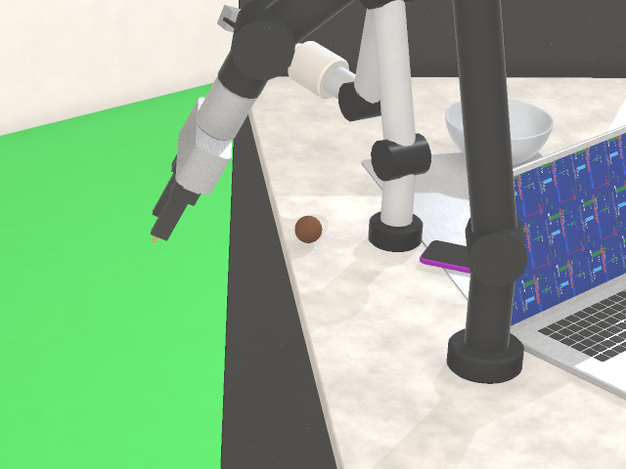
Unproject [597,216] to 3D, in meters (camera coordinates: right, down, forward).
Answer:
(0.395, -0.025, 3.006)

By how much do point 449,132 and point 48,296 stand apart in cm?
168.2

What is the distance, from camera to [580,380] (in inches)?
110.45

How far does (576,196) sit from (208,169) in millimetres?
599

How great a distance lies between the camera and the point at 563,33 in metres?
3.758

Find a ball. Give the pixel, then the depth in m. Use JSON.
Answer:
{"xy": [308, 229], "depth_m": 3.111}

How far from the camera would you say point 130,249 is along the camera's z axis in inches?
200.41

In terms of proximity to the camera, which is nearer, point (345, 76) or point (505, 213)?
point (505, 213)

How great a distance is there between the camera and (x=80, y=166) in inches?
216.94

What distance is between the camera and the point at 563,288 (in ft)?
9.715

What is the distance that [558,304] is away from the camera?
2.954 metres

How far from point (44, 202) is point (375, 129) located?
1.924m

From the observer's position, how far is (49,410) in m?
4.397

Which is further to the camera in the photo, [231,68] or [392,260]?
[392,260]

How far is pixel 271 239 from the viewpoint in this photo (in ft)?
12.670

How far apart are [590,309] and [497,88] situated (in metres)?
0.459

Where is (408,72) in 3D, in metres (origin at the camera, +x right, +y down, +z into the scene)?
(0.135, -0.229, 3.060)

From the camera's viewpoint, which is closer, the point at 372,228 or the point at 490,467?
the point at 490,467
